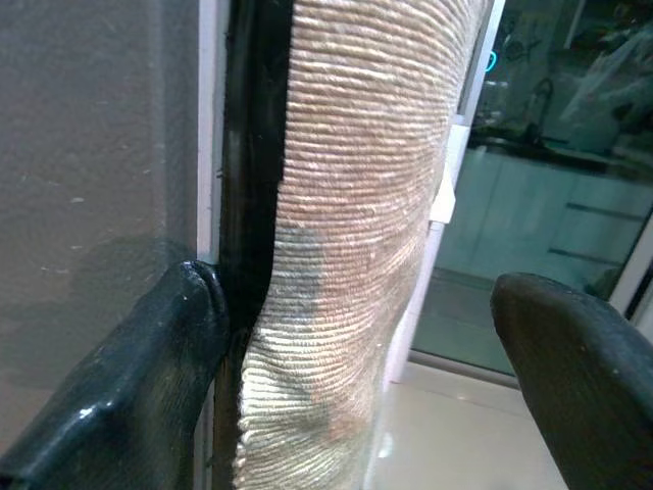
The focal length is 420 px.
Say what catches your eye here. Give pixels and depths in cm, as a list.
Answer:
- dark door seal [251, 153]: 7.5 cm
- cloth [357, 205]: 7.9 cm

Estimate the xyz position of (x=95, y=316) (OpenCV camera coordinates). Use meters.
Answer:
(-0.061, 0.018, 0.107)

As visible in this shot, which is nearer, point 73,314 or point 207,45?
point 207,45

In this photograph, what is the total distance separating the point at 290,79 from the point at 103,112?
0.040 meters

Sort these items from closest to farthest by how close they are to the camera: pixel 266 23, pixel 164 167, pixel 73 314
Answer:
pixel 266 23 → pixel 164 167 → pixel 73 314

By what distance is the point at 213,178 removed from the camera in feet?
0.268

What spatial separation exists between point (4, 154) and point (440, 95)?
8.8 cm

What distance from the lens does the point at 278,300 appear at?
8.5 centimetres

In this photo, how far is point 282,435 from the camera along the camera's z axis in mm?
96

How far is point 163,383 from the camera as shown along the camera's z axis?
6.7 cm

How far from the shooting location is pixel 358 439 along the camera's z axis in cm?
11.6

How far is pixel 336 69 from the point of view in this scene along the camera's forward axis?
6.6cm

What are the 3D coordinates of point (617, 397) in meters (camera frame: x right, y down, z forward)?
(0.042, 0.022, 0.061)

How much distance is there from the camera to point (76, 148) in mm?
84

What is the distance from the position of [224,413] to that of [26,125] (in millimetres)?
73

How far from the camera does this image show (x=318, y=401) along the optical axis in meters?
0.096

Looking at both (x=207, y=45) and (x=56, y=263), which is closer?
(x=207, y=45)

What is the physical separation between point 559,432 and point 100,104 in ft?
0.346
